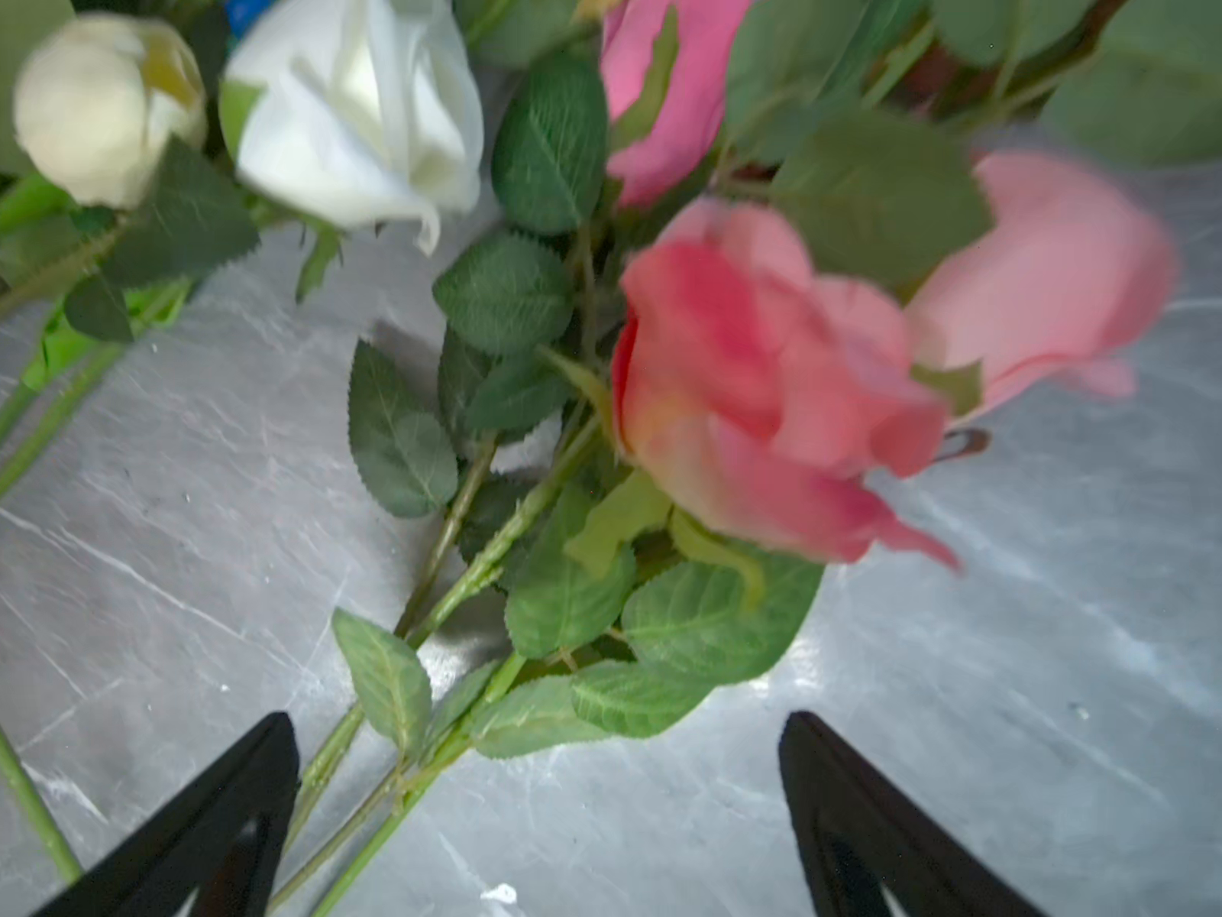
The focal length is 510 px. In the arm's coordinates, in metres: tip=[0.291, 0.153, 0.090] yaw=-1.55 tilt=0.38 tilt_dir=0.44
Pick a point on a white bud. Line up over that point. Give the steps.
White bud: pixel (108, 87)
Where the gripper would land: (566, 631)
Gap right in the image ~ -0.104 m
Gap up in the image ~ 0.122 m
Image right, in the arm's axes = (cos(yaw), sin(yaw)) = (cos(-1.55), sin(-1.55)) = (0.021, -1.000)
Image up, in the arm's axes = (-sin(yaw), cos(yaw)) = (1.000, 0.021)
Move = gap right * image right + gap up * image up = -0.104 * (0.021, -1.000) + 0.122 * (1.000, 0.021) = (0.120, 0.107) m
Target = tip + move = (0.291, 0.153) + (0.120, 0.107) = (0.411, 0.260) m
Distance to move = sqrt(0.120**2 + 0.107**2) = 0.161 m
Lined up before moving (within 0.02 m)? 0.161 >= 0.02, so no
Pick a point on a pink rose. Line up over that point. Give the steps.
Pink rose: pixel (770, 399)
Where the gripper would land: (566, 631)
Gap right in the image ~ 0.037 m
Gap up in the image ~ 0.059 m
Image right, in the arm's axes = (cos(yaw), sin(yaw)) = (cos(-1.55), sin(-1.55)) = (0.021, -1.000)
Image up, in the arm's axes = (-sin(yaw), cos(yaw)) = (1.000, 0.021)
Move = gap right * image right + gap up * image up = 0.037 * (0.021, -1.000) + 0.059 * (1.000, 0.021) = (0.060, -0.036) m
Target = tip + move = (0.291, 0.153) + (0.060, -0.036) = (0.351, 0.117) m
Distance to move = sqrt(0.060**2 + (-0.036)**2) = 0.070 m
Lined up before moving (within 0.02 m)? 0.070 >= 0.02, so no
